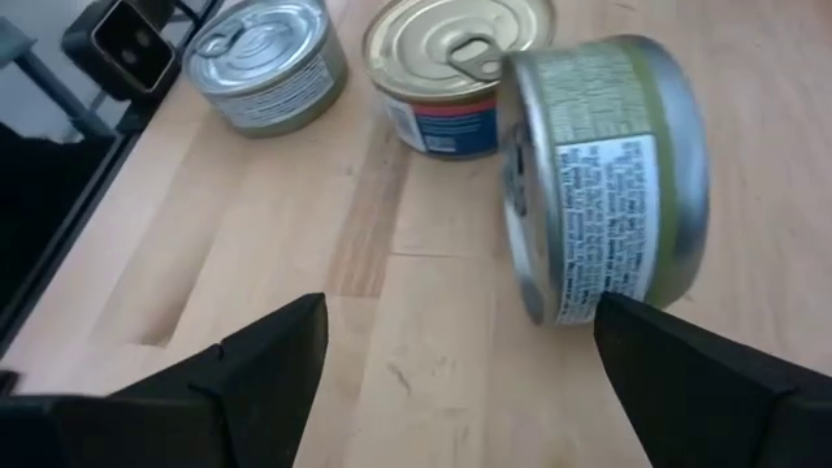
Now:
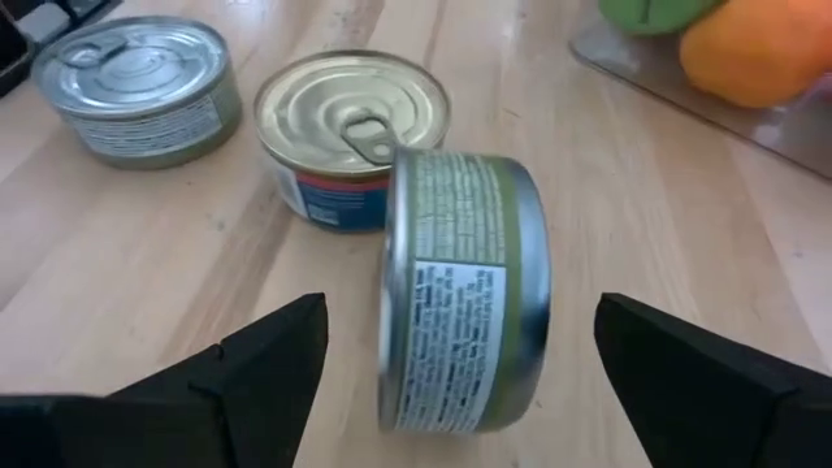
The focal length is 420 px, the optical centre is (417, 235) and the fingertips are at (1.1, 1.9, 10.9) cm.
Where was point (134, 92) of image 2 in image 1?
[258, 67]
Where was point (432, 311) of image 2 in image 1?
[583, 191]
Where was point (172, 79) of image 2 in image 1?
[285, 48]
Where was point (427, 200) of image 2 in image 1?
[555, 88]
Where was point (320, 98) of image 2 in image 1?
[422, 30]
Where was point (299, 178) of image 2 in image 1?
[415, 111]
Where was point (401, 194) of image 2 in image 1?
[528, 88]
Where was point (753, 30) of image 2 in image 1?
out of view
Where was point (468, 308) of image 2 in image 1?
[620, 181]
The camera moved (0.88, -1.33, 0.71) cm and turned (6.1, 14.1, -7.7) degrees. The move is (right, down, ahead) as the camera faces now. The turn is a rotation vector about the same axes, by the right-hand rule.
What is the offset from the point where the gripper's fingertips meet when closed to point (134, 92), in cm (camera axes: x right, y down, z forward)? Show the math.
Match in image 1: (258, 67)
Lens distortion: small, but the shift is too small to rely on once the turn is undone
Depth ≈ 19.2 cm
Right of the camera ≈ -13.1 cm
Down from the camera ≈ -6.6 cm
Offset = (right, down, depth) − fingertips = (-13.1, -6.6, 19.2) − (1.1, 1.9, 10.9) = (-14.2, -8.5, 8.3) cm
If I closed now, would that point be between the fingertips? no
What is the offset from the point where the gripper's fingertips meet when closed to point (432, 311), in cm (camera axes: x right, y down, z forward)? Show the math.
Match in image 1: (583, 191)
Lens distortion: small
With the camera's turn undone = (583, 191) rotated by (-6.1, -14.1, 7.7) degrees = (473, 252)
Disparity in y = 252 − 311 = -59 px
Pixels from centre = 252 − 235 = 17 px
Depth = (focal length × move down − pixels from centre × move ahead) ÷ disparity = (420 × (-1.33) − 17 × 0.71) ÷ (-59) = (-558.6 − 12.07) ÷ (-59) = -570.67 ÷ (-59) = 9.7 cm
Right of the camera = (x − centre x) × depth ÷ focal length = (432 − 417) × 9.7 ÷ 420 = 0.3 cm
Down from the camera = (y − centre y) × depth ÷ focal length = (311 − 235) × 9.7 ÷ 420 = 1.8 cm
Offset = (right, down, depth) − fingertips = (0.3, 1.8, 9.7) − (1.1, 1.9, 10.9) = (-0.8, -0.1, -1.2) cm
If I closed now, would that point be between the fingertips? yes
